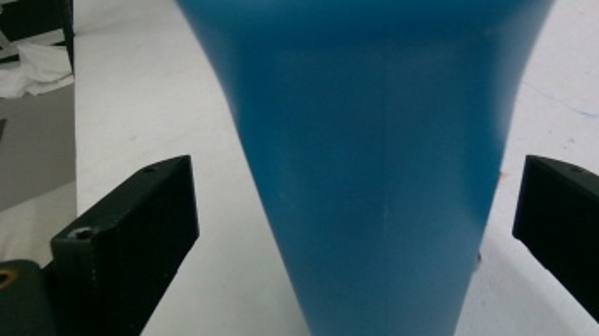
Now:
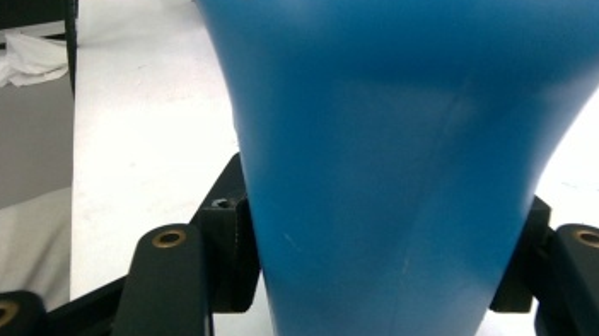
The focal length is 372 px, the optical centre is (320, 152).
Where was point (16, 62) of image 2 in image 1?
[30, 71]
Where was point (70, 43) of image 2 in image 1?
[68, 32]
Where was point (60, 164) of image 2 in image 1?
hidden
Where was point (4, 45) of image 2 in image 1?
[17, 56]
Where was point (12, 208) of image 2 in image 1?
[32, 201]
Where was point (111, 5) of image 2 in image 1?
out of view
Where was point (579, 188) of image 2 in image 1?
out of view
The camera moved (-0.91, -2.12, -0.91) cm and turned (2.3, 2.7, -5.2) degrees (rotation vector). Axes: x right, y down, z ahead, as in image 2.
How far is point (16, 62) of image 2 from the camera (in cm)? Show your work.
In image 1: (30, 71)
Lens distortion: small
Corrected for the turn = (30, 71) rotated by (-2.3, -2.7, 5.2) degrees = (12, 56)
Shift in y = 56 - 62 = -6 px, too small to triangulate
Estimated depth: about 162.3 cm
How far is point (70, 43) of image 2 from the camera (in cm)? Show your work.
In image 1: (68, 32)
Lens distortion: small
Corrected for the turn = (68, 32) rotated by (-2.3, -2.7, 5.2) degrees = (57, 21)
Shift in y = 21 - 43 = -22 px
Pixels from centre = 21 - 152 = -131 px
Depth = (focal length * move down - pixels from centre * move ahead) / shift = (372 * (-2.12) - (-131) * (-0.91)) / (-22) = (-788.64 - 119.21) / (-22) = -907.85 / (-22) = 41.3 cm
